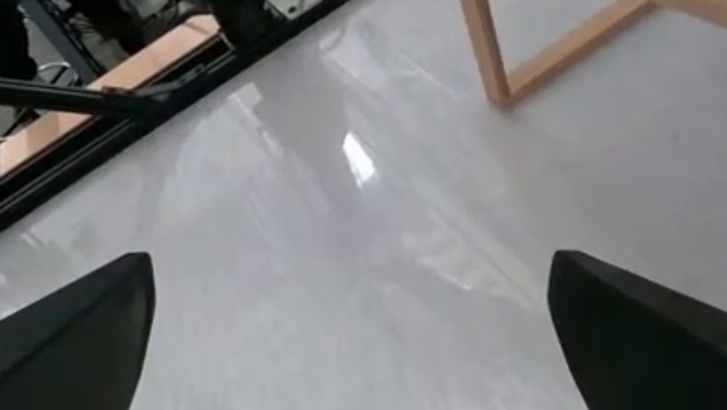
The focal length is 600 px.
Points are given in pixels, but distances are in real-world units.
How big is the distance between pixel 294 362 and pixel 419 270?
0.100 meters

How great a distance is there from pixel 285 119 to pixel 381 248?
19.1 centimetres

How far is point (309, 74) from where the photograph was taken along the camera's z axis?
1.915 ft

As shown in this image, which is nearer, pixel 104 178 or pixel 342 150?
pixel 342 150

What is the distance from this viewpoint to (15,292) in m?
0.534

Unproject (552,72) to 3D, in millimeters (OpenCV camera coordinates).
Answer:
(140, -99, 464)

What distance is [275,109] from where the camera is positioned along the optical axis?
1.860 feet

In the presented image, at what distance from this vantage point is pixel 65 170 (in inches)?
23.95

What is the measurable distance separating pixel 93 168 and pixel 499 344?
466mm

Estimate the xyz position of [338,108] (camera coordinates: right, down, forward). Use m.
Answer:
(-0.023, -0.087, 0.535)

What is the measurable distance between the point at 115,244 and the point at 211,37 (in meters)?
0.270

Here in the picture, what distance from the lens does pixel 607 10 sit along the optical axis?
476mm

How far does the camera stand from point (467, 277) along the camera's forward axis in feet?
1.261

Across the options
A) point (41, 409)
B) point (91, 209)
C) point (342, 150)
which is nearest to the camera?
point (41, 409)

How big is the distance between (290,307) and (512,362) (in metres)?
0.151

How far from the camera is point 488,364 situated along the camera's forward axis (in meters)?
0.345

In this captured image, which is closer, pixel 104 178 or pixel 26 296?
pixel 26 296

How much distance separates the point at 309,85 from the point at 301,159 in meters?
0.099

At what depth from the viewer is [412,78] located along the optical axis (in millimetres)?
526

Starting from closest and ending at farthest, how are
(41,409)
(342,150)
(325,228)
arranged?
(41,409) → (325,228) → (342,150)

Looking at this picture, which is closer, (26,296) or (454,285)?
(454,285)

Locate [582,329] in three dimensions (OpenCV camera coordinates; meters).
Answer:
(0.035, 0.020, 0.103)

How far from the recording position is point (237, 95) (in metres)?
0.608
